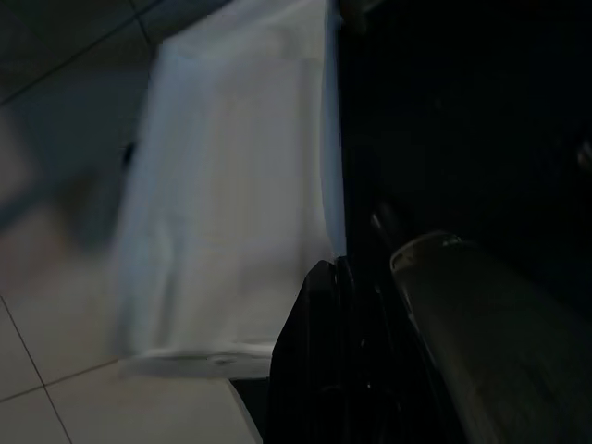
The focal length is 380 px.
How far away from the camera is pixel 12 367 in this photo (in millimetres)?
900

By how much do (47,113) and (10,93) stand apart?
103mm

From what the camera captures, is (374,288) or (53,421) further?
(53,421)

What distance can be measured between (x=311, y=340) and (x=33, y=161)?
999 millimetres

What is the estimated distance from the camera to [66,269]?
851mm

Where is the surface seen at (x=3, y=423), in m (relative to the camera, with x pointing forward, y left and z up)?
(0.925, 0.735, -0.504)

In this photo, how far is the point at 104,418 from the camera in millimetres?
872

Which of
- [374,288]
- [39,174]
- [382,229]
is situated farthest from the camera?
[39,174]

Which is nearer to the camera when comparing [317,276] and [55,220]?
[317,276]

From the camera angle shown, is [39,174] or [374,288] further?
[39,174]

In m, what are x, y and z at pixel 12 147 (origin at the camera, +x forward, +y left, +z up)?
(0.856, 0.661, 0.165)

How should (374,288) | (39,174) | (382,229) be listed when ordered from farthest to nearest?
1. (39,174)
2. (382,229)
3. (374,288)

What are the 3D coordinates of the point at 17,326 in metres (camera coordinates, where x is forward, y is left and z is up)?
(0.885, 0.673, -0.254)

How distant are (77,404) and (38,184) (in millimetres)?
524

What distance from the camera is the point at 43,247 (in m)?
0.86

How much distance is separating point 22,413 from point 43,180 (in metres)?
0.57

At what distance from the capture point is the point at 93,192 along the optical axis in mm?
829

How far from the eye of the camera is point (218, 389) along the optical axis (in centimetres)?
79.5

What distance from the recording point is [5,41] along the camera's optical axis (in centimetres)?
83.5

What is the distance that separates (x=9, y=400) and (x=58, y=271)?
1.194 feet

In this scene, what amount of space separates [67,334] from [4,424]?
317 mm

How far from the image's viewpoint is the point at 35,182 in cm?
85.1

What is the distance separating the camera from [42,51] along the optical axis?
821 mm
